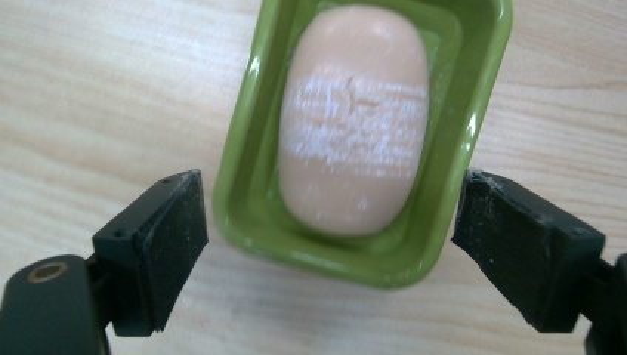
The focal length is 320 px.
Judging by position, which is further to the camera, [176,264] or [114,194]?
[114,194]

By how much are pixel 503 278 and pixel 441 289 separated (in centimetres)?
9.2

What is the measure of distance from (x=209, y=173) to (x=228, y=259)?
0.044m

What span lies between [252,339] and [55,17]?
0.608 feet

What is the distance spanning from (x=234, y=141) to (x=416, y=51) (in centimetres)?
7.4

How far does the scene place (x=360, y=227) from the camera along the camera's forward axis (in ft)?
0.405

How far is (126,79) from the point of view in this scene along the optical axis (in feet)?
0.505

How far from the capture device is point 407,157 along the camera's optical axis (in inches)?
4.65

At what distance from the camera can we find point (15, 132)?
157 mm

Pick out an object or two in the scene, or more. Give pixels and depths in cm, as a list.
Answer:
- pale soap bar (352, 120): 11.5 cm
- green dish (253, 184): 13.7 cm

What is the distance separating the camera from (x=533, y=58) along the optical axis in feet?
0.507

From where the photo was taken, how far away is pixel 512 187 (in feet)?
0.274

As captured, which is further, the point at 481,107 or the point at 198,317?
the point at 198,317

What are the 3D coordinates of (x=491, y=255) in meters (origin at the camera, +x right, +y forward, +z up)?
(0.047, 0.084, -0.021)

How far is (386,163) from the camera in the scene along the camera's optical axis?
0.385 ft

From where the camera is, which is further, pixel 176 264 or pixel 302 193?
pixel 302 193

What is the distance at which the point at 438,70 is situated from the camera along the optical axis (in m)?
0.146

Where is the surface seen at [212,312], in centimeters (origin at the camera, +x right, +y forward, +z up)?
(-5.2, 16.5, -7.0)
